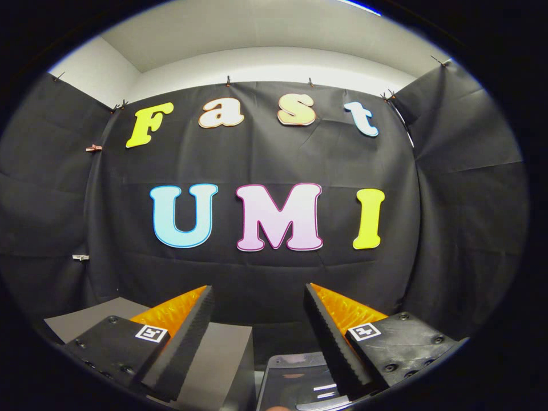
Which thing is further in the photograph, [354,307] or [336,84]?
[336,84]

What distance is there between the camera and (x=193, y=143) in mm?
788

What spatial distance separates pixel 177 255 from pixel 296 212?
1.869ft

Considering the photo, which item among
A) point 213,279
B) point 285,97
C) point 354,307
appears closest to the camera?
point 354,307

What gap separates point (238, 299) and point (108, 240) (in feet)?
2.724

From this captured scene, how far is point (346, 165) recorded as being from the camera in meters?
0.802

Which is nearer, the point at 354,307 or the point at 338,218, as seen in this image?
the point at 354,307

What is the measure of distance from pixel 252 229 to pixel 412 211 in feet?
2.789

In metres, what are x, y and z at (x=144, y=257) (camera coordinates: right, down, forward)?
(-0.633, 0.293, 0.706)

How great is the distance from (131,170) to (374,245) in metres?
1.321

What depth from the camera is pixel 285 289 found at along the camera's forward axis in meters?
0.706

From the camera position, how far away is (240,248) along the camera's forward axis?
2.373 feet

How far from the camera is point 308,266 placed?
2.373 ft

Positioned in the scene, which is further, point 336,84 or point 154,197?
point 336,84

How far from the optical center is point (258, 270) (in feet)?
2.348

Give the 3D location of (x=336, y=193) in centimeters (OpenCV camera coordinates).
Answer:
(27.6, -5.9, 77.8)

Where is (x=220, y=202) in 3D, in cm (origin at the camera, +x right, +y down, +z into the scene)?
(-22.6, -1.3, 75.0)

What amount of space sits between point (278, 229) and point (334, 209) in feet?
0.856

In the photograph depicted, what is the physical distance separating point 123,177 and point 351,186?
1192 millimetres

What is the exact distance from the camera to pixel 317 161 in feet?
2.616

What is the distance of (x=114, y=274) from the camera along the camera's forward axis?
68.1cm

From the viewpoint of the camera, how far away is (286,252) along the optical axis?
2.392 feet

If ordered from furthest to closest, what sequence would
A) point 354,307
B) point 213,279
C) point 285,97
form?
point 285,97, point 213,279, point 354,307
